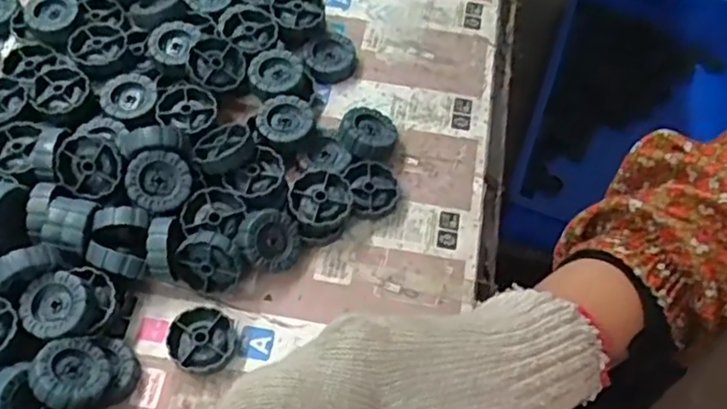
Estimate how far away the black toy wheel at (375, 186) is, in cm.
42.5
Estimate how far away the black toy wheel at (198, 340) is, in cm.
38.4
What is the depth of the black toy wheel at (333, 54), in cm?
47.1
